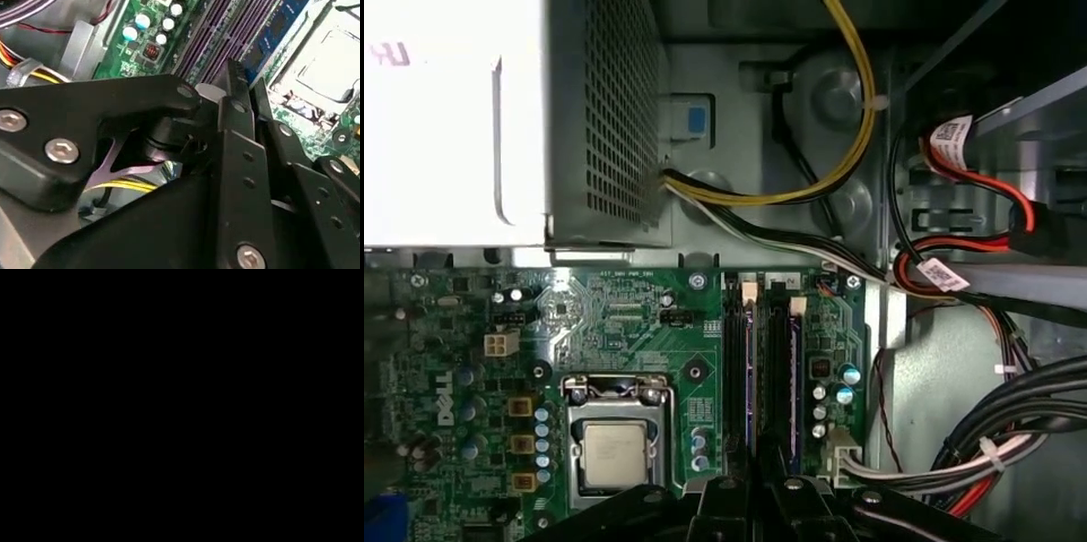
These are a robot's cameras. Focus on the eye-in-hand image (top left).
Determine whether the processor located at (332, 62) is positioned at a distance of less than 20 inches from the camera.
Yes.
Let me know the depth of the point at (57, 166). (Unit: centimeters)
7.3 centimeters or so.
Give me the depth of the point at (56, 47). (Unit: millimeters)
Roughly 220 millimeters from the viewpoint.
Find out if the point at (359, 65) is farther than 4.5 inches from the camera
Yes.
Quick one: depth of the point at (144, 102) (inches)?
Approximately 4.1 inches.
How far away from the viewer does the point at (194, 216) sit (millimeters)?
Approximately 81 millimeters.
